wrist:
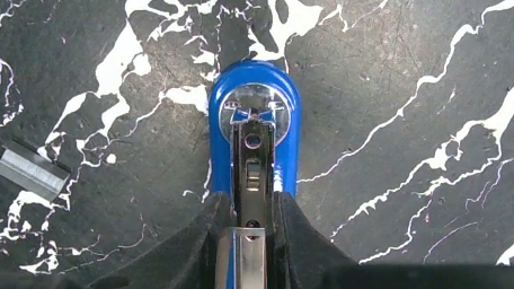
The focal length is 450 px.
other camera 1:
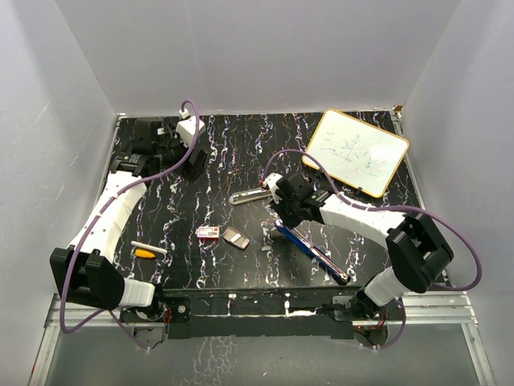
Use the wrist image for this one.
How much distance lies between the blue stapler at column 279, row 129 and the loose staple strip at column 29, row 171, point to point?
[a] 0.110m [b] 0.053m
a
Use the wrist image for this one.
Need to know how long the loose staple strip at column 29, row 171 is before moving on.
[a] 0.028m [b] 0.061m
a
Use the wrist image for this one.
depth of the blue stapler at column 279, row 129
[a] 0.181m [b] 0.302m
a
